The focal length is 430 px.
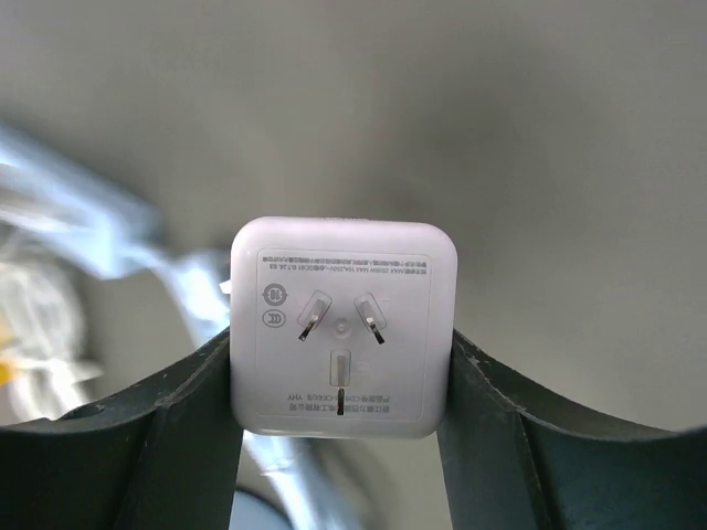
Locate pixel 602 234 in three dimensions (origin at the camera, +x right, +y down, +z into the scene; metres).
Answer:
(0.093, -0.013, 0.159)

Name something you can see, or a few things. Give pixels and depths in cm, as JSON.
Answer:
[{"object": "adapter", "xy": [343, 327], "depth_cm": 10.6}]

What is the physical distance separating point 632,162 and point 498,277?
63 mm

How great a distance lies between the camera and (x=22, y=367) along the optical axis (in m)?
0.321

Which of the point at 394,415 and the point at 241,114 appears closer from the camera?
the point at 394,415

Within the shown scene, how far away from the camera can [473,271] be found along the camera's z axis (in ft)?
0.605

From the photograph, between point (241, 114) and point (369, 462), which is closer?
point (241, 114)

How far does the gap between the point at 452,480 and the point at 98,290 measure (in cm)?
28.4

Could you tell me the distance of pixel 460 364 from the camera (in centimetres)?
10.7

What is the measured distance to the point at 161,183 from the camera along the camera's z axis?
0.813 feet

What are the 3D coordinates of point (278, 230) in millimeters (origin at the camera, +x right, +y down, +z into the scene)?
(-18, -9, 105)

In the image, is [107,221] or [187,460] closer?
[187,460]

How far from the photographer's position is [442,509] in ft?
0.747

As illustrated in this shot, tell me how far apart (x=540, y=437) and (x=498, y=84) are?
0.138 meters

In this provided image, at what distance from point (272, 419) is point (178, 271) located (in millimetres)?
133

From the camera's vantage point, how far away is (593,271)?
0.164m

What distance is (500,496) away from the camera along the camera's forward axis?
0.258 feet

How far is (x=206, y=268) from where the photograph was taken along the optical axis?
0.213 metres
